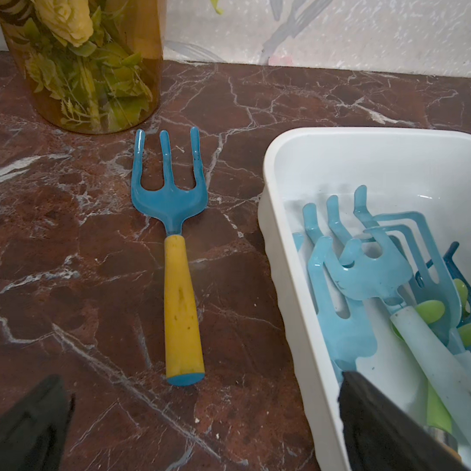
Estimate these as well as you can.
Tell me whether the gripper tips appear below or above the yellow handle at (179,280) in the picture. below
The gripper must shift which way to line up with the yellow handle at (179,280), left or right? left
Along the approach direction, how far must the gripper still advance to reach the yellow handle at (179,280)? 11.2 centimetres
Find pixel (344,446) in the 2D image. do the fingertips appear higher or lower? higher
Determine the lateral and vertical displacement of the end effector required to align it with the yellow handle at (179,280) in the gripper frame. 1.7 centimetres to the left; 4.5 centimetres down
